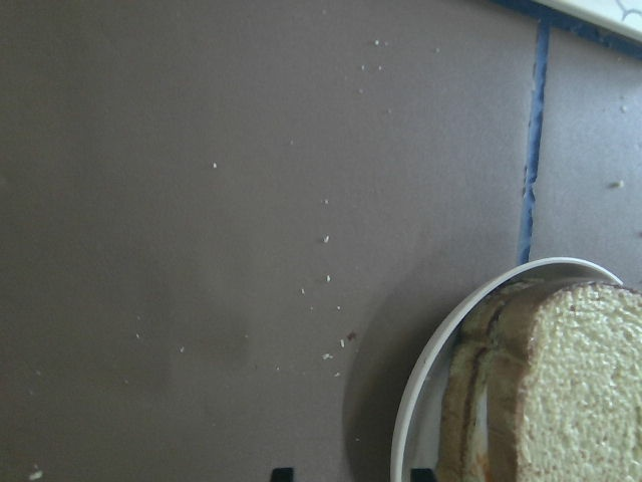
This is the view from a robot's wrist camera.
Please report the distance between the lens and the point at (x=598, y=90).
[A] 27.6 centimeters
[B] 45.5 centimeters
[A] 27.6 centimeters
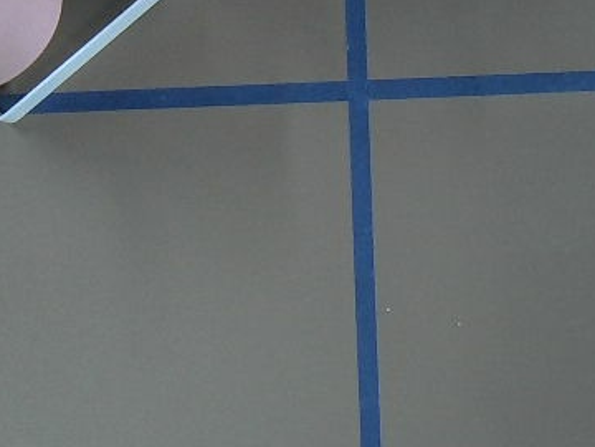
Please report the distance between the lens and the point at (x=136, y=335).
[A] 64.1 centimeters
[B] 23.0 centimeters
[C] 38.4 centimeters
[C] 38.4 centimeters
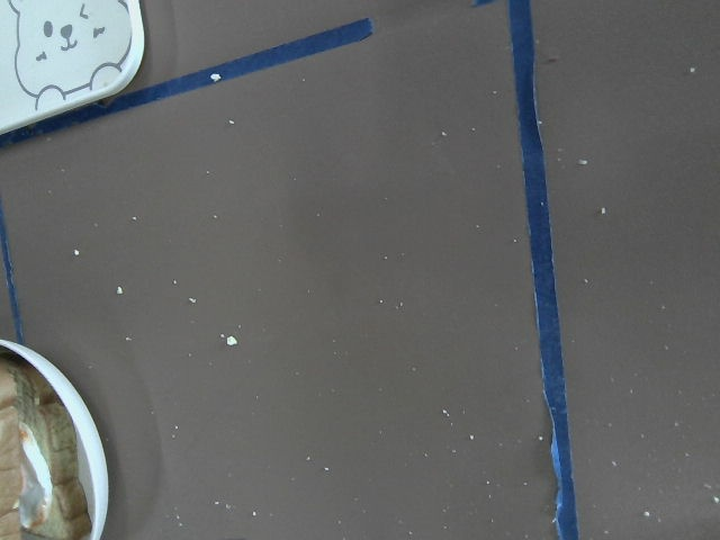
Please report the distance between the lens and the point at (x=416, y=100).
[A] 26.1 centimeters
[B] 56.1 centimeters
[A] 26.1 centimeters
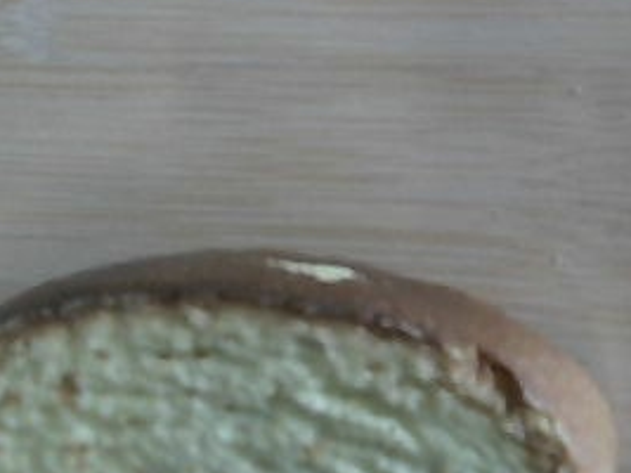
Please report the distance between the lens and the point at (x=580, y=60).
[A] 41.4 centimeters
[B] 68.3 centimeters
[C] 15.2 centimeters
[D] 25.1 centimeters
[C] 15.2 centimeters
